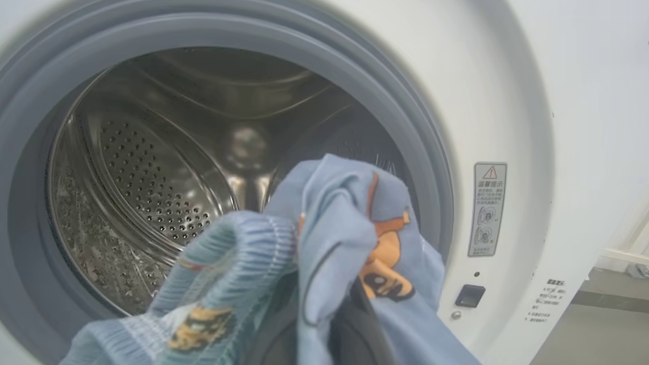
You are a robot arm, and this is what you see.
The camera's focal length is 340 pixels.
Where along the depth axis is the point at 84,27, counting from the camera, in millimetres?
169 mm.
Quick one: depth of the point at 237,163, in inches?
23.0 in.
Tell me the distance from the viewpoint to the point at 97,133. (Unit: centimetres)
54.2 cm.
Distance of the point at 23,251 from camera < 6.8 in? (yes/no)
No.
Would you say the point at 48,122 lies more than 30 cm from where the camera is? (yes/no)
No.
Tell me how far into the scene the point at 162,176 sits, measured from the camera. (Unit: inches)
23.0 in.
